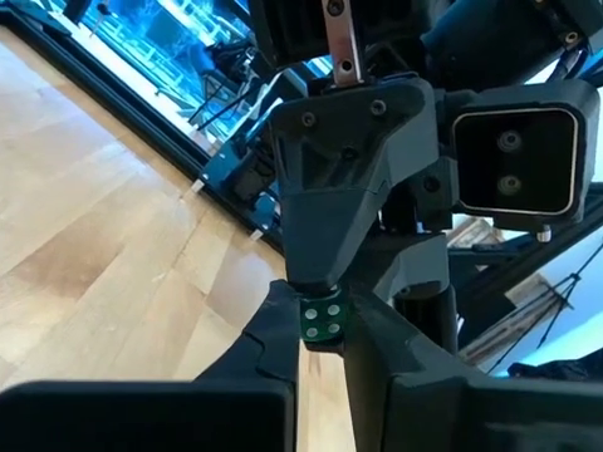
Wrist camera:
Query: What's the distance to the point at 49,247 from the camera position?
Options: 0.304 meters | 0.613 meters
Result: 0.304 meters
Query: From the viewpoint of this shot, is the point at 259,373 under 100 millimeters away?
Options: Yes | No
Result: Yes
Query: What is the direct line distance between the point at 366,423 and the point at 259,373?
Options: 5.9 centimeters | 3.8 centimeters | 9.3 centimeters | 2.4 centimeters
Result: 2.4 centimeters
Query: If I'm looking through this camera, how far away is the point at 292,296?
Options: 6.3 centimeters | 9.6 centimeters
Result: 9.6 centimeters
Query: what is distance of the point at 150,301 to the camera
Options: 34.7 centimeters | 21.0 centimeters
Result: 34.7 centimeters
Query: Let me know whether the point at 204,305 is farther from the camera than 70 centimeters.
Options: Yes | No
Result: No
